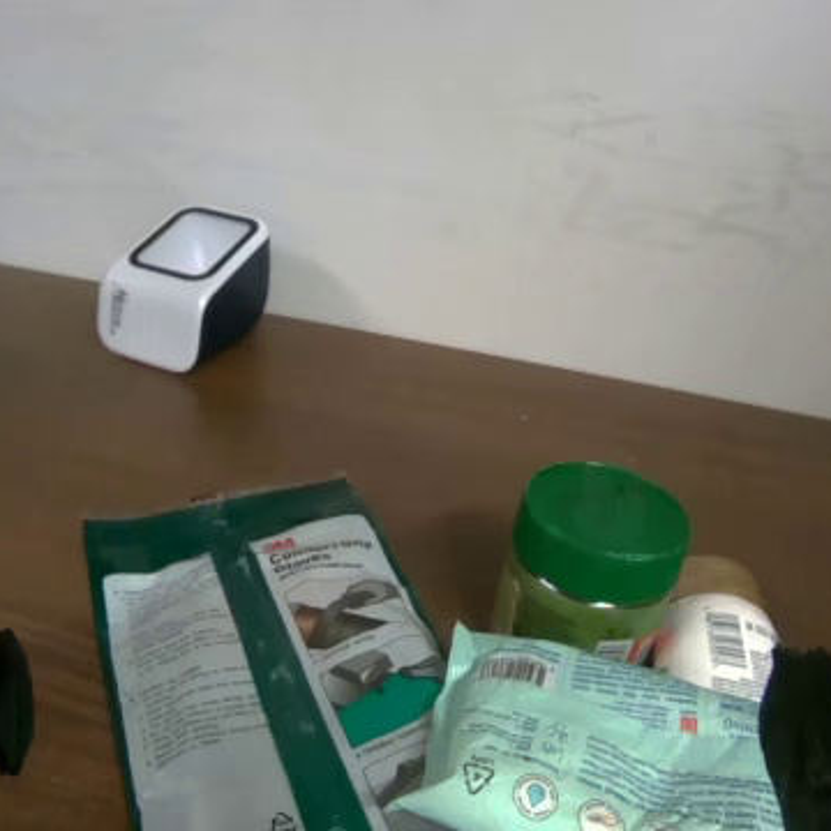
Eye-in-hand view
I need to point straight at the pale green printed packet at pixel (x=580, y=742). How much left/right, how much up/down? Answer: Right: 6.3 centimeters / down: 11.9 centimeters.
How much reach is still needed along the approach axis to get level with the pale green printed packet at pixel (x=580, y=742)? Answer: Approx. 9.8 centimeters.
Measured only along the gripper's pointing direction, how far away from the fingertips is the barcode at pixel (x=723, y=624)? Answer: Approx. 16.4 centimeters.
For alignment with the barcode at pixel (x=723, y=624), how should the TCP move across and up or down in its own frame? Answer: Right: 13.7 centimeters / down: 12.8 centimeters.
